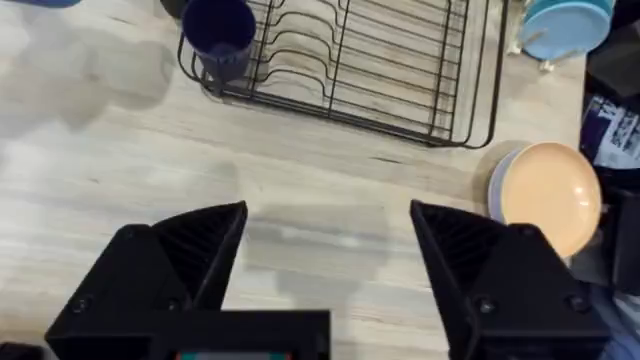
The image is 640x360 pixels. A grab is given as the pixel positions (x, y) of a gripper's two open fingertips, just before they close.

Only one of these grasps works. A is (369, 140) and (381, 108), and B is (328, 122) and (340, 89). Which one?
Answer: A

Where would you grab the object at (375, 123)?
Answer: [[404, 150], [420, 122]]

